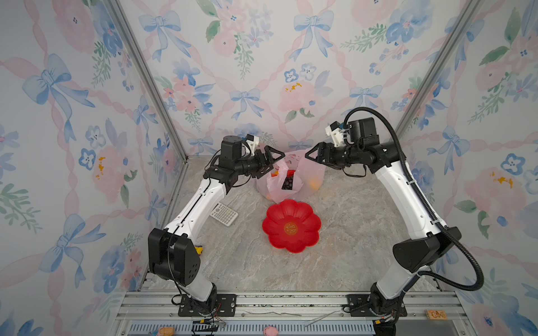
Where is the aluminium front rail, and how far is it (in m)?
(434, 312), 0.734 m
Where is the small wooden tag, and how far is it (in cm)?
(433, 314), 73.2 cm
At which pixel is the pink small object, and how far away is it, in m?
(269, 330), 0.693 m
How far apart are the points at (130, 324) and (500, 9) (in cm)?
157.6
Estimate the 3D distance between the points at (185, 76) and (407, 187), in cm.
94.3
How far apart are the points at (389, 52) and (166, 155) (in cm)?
112.7
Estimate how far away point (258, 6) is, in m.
0.75
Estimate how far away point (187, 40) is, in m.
0.82
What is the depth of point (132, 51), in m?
0.80
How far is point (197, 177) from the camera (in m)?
1.14
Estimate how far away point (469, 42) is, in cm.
75.1
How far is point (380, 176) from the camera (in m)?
0.53
